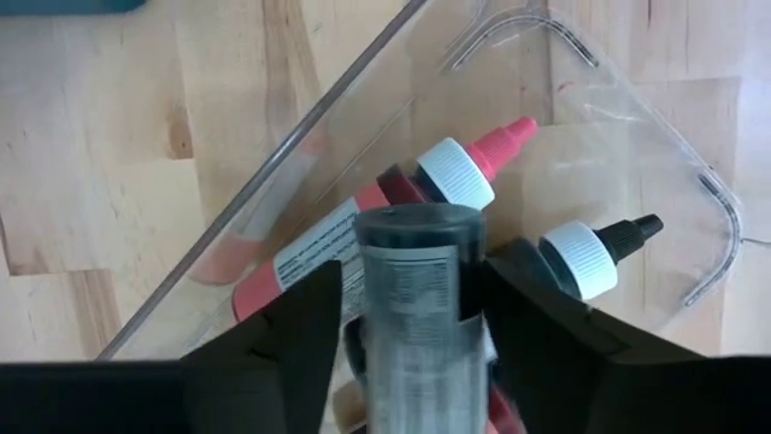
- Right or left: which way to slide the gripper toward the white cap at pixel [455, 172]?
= right
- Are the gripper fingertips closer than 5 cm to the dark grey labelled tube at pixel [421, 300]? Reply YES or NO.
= YES
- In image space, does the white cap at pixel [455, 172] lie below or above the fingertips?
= above
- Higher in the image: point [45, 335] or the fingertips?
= the fingertips
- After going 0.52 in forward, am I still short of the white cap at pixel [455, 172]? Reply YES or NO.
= YES
